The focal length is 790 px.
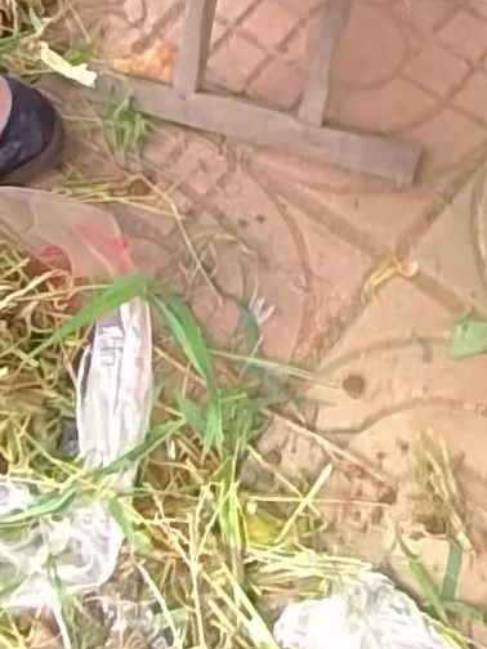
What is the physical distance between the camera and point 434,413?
0.59m

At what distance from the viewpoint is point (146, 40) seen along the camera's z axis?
2.407 ft

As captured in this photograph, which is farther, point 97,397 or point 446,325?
point 446,325

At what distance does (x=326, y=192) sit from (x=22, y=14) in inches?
11.89

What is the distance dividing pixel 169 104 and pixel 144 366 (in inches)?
11.90

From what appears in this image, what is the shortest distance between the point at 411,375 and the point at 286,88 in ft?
0.90

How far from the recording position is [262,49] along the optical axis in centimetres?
71.2

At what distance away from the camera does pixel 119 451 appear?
1.521 feet

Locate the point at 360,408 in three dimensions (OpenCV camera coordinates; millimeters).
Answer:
(87, 63, 599)

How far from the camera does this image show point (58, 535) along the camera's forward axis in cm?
48.3

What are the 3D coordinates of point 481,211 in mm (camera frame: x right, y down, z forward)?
(192, -91, 648)

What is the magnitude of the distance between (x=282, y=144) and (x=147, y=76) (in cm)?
12.7

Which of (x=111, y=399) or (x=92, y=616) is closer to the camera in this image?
(x=111, y=399)

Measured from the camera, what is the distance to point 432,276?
626 millimetres

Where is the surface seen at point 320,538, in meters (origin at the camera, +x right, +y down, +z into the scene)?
(0.053, 0.149, 0.559)

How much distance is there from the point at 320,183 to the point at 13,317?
27.8cm

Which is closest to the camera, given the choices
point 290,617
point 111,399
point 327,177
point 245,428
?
point 111,399

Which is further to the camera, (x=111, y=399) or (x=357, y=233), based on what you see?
(x=357, y=233)

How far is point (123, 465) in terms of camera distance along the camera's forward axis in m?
0.46

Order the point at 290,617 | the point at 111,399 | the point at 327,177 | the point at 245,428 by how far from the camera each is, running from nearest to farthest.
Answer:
the point at 111,399 < the point at 290,617 < the point at 245,428 < the point at 327,177

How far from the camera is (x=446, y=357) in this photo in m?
0.61

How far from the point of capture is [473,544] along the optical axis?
1.834 feet

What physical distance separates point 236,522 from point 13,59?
425mm
